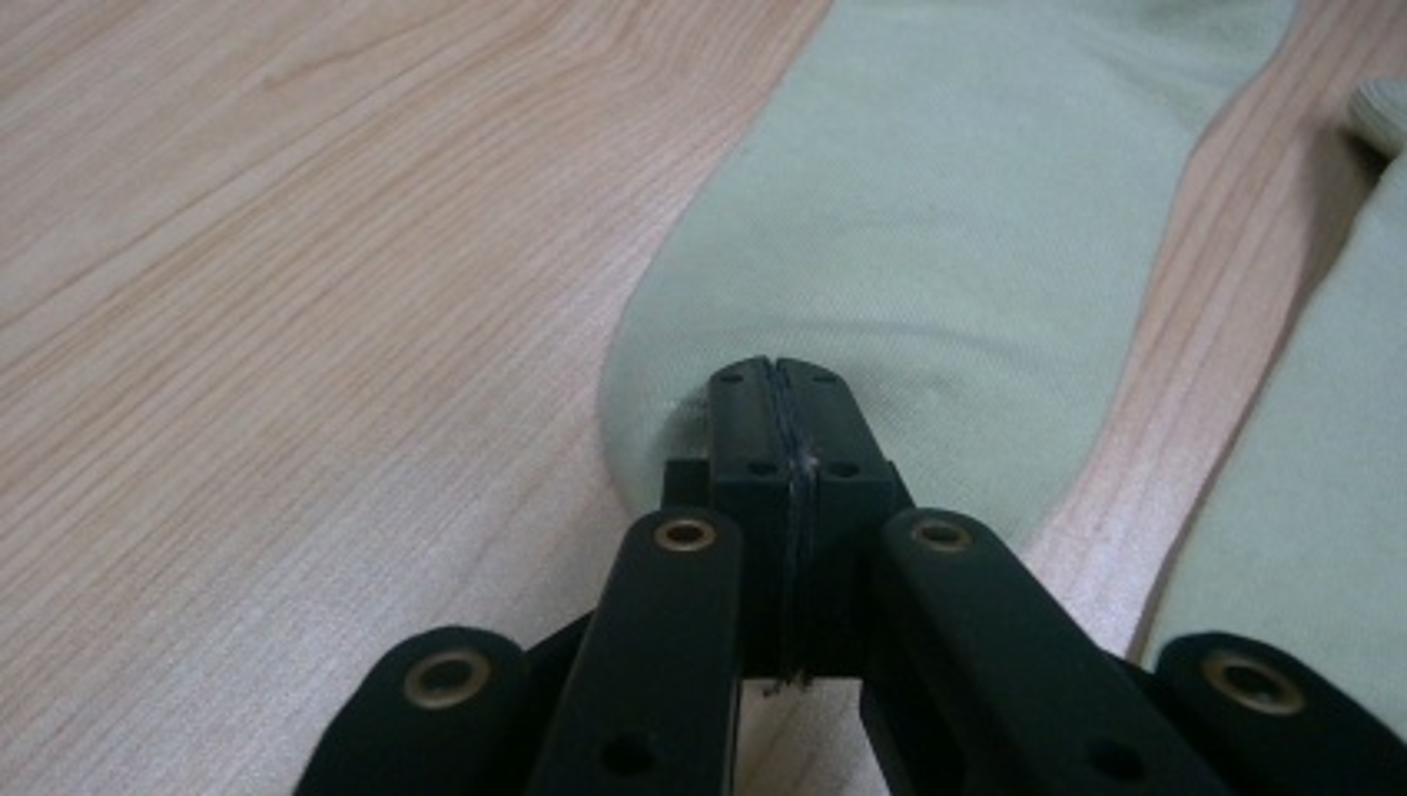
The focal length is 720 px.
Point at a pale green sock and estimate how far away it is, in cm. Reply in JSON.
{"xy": [910, 243], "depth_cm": 12.7}
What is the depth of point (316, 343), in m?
0.120
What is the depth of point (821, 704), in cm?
9.8
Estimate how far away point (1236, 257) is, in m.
0.132
